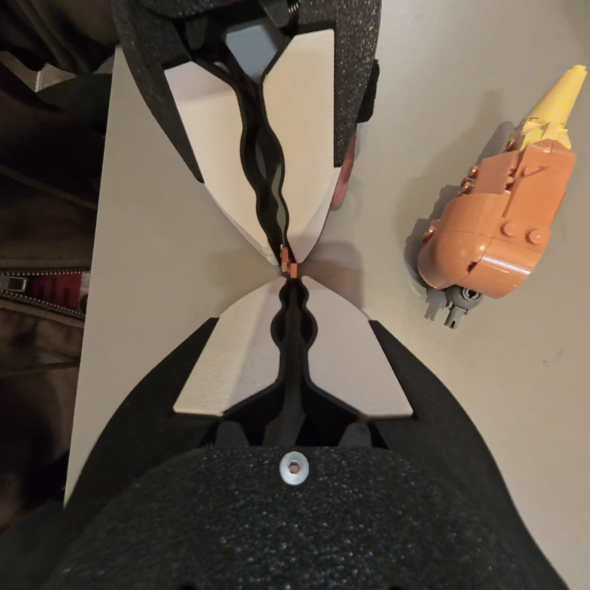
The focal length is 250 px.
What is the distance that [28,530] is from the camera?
0.864 ft

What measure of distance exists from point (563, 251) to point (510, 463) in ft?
0.355

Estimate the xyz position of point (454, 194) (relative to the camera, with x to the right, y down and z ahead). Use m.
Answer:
(0.090, -0.057, 0.140)

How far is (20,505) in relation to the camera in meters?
0.191

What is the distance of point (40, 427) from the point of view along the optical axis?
197 millimetres

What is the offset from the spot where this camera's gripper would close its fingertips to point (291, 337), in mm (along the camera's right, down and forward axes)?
(-2, 34, 3)

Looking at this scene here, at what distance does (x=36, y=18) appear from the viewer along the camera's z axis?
7.50 inches

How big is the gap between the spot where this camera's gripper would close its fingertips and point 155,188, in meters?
0.127

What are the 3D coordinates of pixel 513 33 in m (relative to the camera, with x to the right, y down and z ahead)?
(0.126, -0.151, 0.144)

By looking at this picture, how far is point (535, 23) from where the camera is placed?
0.142 m

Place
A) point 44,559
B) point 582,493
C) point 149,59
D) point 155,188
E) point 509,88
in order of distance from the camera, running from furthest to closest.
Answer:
point 155,188
point 509,88
point 582,493
point 149,59
point 44,559

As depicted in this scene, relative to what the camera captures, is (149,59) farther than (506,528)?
Yes

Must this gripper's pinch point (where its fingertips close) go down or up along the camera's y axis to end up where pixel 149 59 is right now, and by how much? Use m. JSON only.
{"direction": "up", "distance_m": 0.079}

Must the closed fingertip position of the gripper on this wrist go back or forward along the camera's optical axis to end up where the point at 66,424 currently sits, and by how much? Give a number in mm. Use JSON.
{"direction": "forward", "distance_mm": 70}

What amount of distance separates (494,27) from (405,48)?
0.163ft

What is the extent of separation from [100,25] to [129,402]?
29.1cm

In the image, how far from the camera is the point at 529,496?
116 millimetres

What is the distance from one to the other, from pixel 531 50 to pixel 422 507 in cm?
23.0

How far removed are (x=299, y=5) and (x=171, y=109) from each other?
0.190 ft

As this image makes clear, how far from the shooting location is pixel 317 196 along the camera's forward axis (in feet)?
0.365

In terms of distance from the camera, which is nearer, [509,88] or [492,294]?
[492,294]

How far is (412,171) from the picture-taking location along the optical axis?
0.479ft

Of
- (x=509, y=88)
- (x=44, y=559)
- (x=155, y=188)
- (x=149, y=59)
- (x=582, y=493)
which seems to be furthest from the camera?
(x=155, y=188)

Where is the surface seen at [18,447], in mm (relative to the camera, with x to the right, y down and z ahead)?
(-205, 113, 183)

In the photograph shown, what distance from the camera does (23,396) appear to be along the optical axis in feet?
0.600

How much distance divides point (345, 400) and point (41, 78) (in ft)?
1.927

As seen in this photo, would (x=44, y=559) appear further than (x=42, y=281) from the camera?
No
